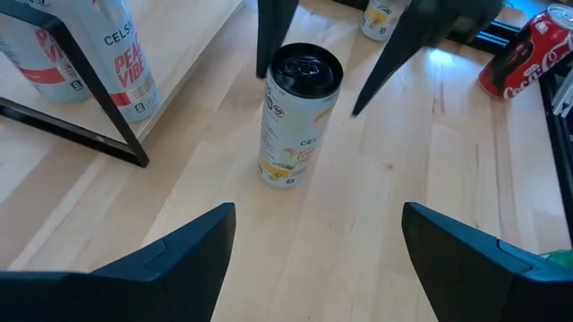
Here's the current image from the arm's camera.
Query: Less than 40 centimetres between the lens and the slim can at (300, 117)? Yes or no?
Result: Yes
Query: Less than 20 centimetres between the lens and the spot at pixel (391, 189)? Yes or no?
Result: No
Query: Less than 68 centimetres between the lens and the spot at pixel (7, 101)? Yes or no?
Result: Yes
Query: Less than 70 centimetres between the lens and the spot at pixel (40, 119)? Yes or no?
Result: Yes
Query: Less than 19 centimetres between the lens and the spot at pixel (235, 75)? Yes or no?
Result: No
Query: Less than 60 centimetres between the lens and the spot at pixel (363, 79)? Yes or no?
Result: Yes
